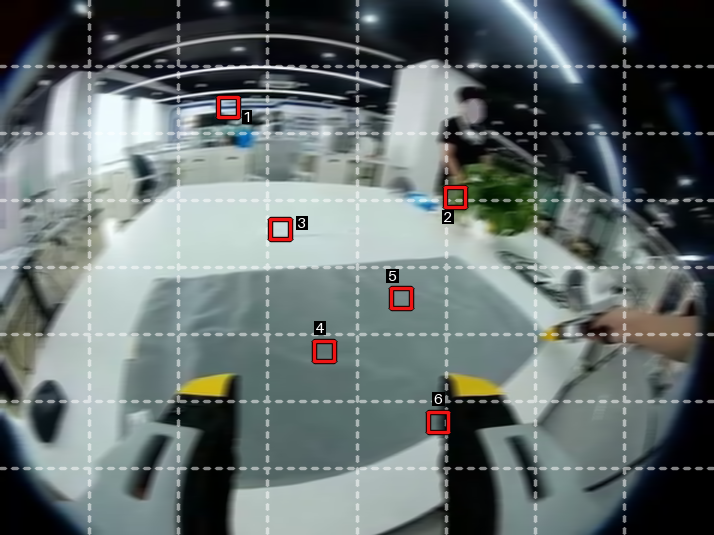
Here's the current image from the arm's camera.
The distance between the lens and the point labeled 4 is 11.0 inches.
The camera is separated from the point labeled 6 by 8.3 inches.
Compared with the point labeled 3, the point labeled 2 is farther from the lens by 9.5 inches.
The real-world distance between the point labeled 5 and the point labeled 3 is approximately 13.2 inches.
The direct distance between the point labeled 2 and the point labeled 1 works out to 243.0 inches.
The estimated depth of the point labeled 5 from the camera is 15.7 inches.
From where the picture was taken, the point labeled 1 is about 167.3 inches away.
